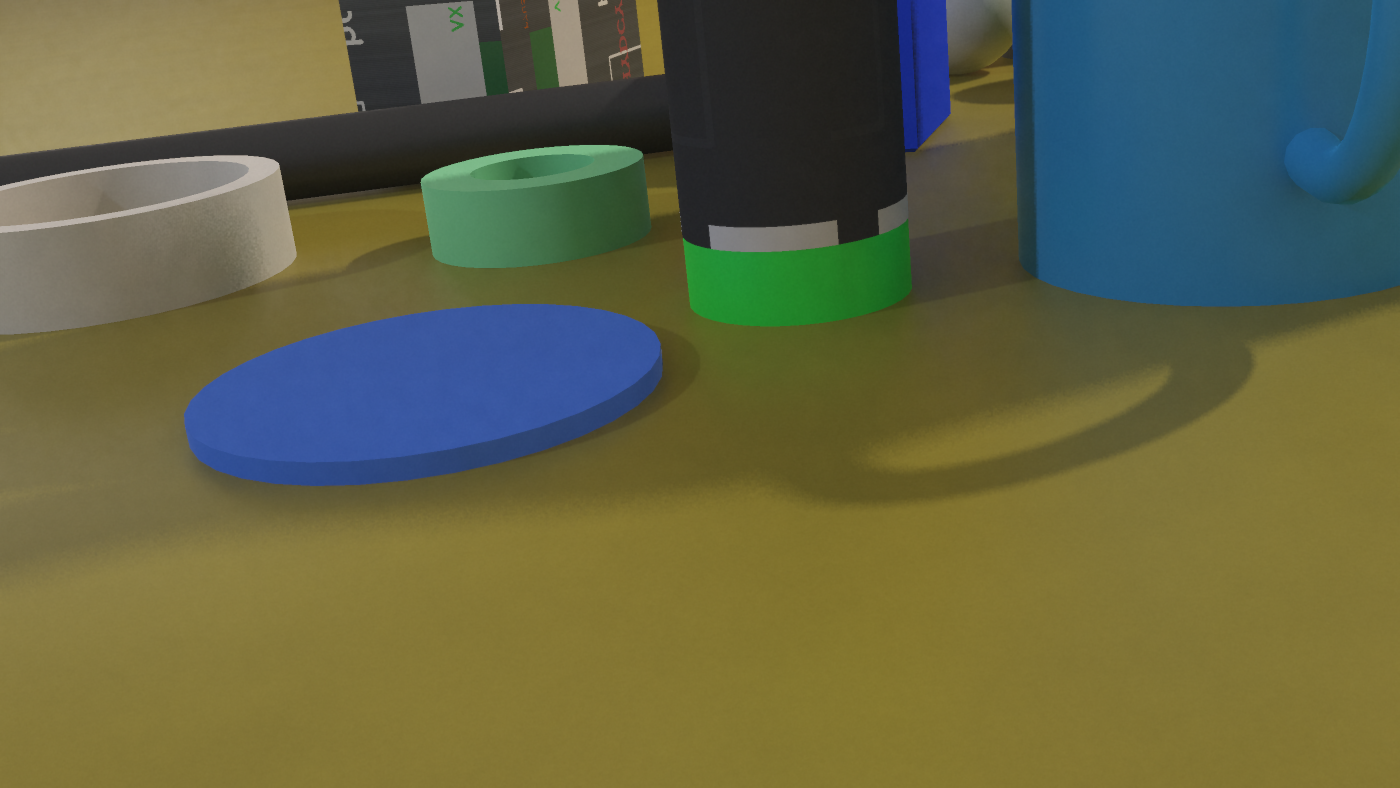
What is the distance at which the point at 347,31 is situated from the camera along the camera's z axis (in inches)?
20.40

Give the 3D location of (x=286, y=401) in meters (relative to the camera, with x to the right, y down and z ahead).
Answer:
(-0.073, 0.001, 0.257)

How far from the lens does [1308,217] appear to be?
25.9 cm

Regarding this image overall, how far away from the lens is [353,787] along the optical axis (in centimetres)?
14.7

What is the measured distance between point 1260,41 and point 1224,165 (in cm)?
2.2

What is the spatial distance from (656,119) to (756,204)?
0.650 feet

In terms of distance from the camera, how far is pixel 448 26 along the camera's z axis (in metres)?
0.505

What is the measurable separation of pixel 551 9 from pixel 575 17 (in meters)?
0.021

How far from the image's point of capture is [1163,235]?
0.877 ft

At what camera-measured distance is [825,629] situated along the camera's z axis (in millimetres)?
168

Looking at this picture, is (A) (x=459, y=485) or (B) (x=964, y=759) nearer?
(B) (x=964, y=759)

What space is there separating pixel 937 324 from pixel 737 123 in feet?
0.175

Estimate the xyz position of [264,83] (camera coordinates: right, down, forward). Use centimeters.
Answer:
(-25.2, -18.0, 84.1)

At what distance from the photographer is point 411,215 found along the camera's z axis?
42.6 cm

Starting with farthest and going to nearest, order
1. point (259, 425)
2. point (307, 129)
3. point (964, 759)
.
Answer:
1. point (307, 129)
2. point (259, 425)
3. point (964, 759)

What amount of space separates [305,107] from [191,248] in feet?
1.259

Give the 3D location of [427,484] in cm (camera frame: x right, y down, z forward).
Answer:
(-4.2, 1.4, 22.3)

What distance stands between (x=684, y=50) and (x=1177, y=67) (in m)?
0.089

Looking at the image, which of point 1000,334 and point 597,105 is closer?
point 1000,334

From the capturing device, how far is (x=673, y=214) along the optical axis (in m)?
0.390

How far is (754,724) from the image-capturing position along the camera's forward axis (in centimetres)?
15.1

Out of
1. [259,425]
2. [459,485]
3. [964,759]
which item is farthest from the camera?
[259,425]

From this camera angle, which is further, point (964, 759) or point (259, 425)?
point (259, 425)
